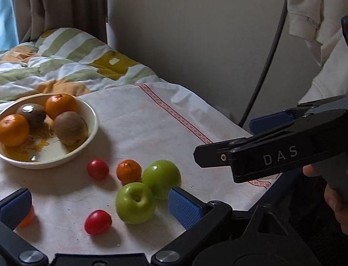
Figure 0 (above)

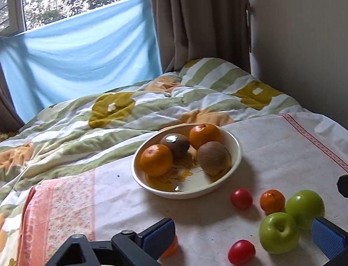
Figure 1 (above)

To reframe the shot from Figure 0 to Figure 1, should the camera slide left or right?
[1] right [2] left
2
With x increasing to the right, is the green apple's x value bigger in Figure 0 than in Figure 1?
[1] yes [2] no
2
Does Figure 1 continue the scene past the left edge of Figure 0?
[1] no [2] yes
2
